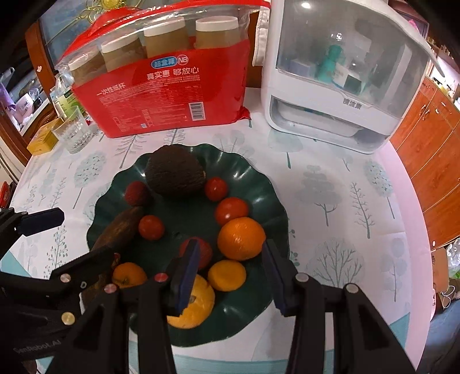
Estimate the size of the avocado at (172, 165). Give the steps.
Real span ~ 6.0 cm
Edge pixels: (167, 145), (180, 197)
Span in the image = sqrt((180 - 167)**2 + (197 - 145)**2) = 54 px
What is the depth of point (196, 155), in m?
0.229
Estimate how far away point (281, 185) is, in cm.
23.2
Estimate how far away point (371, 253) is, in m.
0.181
